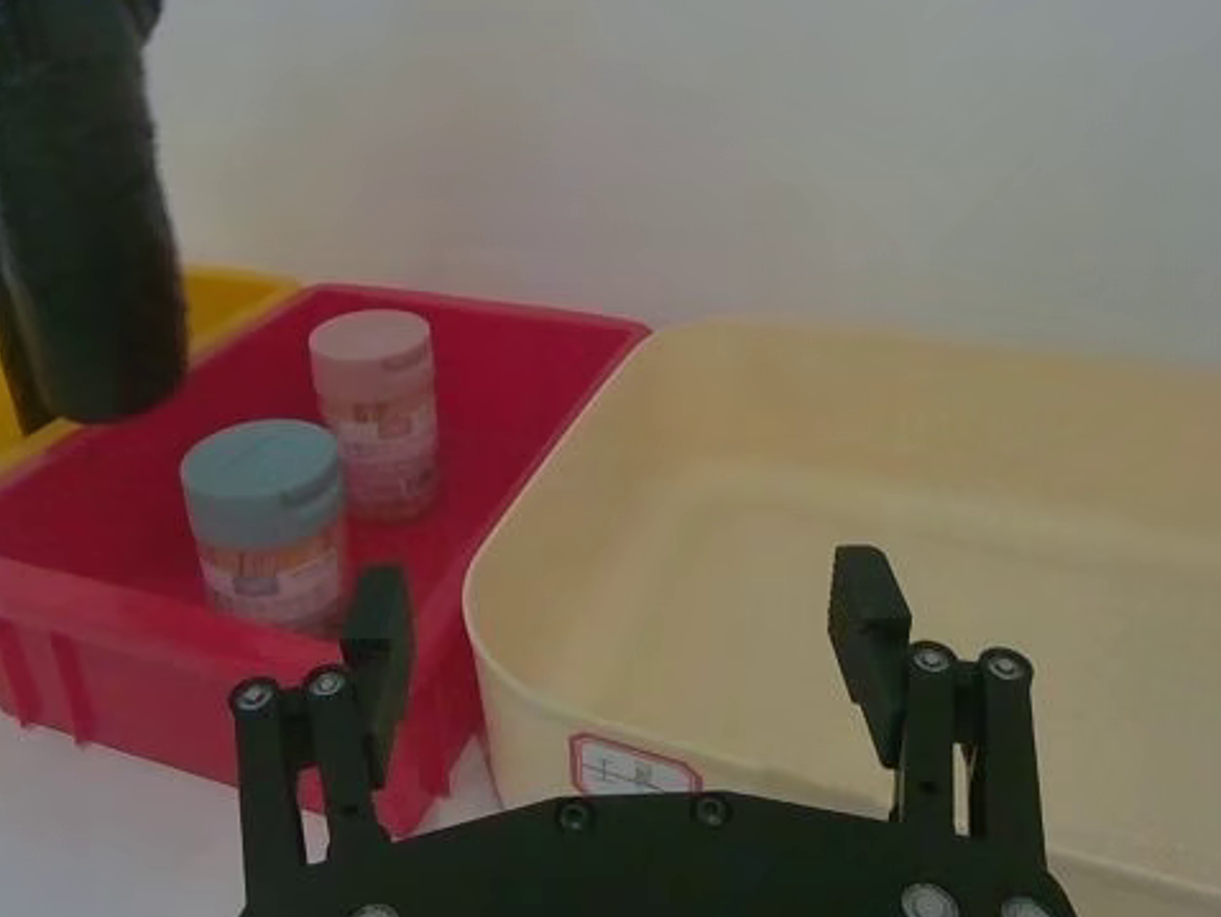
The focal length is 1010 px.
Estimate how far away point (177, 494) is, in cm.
40.4
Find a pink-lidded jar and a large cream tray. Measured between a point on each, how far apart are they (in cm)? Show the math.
Pink-lidded jar: pixel (371, 409), depth ~ 39.6 cm
Large cream tray: pixel (994, 553), depth ~ 40.6 cm
Difference across the image ~ 25.7 cm
Depth difference = 40.6 - 39.6 = 1.0 cm
Distance = sqrt(difference across the image**2 + depth difference**2) = sqrt(25.7**2 + 1.0**2) = 25.7 cm
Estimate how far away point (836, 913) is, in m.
0.101
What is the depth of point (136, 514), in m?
0.383
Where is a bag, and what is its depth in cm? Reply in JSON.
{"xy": [67, 192], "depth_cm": 23.5}
